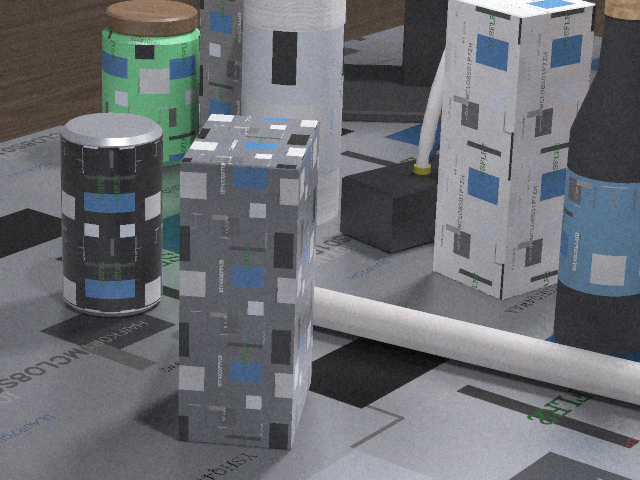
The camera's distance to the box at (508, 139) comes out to 1.2 metres.
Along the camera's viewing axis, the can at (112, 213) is 1.2 metres out.
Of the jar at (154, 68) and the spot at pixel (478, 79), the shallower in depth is the spot at pixel (478, 79).
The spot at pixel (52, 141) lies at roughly 1.5 metres from the camera.
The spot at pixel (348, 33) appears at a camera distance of 5.3 metres.
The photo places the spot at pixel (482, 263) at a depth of 1.2 metres.
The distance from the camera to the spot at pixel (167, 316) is 1.2 metres.
